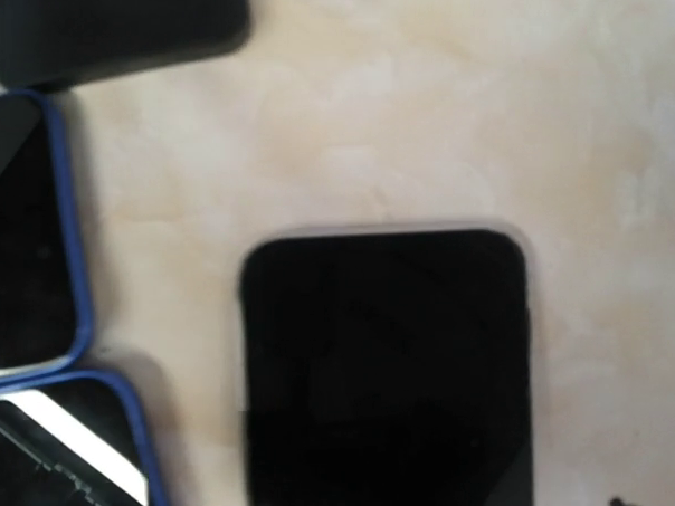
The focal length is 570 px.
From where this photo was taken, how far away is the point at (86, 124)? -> Relative to the camera, the point at (86, 124) sits at a depth of 5.4in.
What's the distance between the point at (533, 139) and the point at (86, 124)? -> The point at (533, 139) and the point at (86, 124) are 4.6in apart.
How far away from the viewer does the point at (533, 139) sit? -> Measured from the camera, the point at (533, 139) is 5.7in away.
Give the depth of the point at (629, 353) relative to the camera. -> From the look of it, the point at (629, 353) is 5.6in from the camera.
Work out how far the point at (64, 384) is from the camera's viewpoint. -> The camera is separated from the point at (64, 384) by 4.9in.
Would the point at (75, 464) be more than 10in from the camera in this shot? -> No.
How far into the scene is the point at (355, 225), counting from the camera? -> Looking through the camera, the point at (355, 225) is about 5.5in away.
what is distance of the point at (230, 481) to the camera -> In camera coordinates, the point at (230, 481) has a depth of 5.3in.
